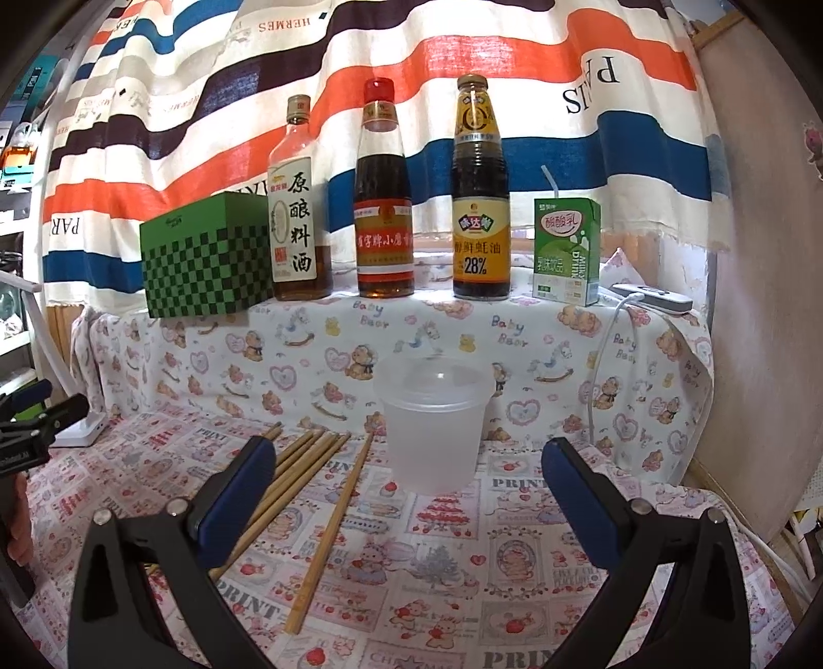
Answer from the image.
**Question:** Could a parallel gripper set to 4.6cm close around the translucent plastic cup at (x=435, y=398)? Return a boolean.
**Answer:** false

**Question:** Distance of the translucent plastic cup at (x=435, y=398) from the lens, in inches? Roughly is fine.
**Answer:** roughly 8in

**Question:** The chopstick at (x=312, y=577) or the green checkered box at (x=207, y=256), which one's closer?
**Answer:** the chopstick

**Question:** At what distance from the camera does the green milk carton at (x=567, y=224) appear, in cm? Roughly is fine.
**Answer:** roughly 26cm

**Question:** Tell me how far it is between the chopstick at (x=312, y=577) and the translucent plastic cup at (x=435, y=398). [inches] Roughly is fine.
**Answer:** roughly 6in

